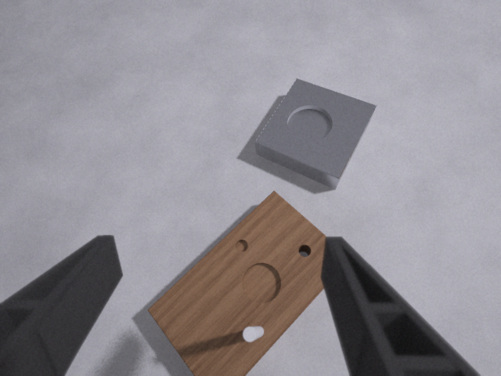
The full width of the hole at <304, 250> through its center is 0.3 inches.
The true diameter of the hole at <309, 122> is 1.3 inches.
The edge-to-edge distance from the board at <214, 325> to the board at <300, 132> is 1.1 inches.
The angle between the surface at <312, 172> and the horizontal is 90°.
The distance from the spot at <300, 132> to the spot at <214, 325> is 5.7 inches.
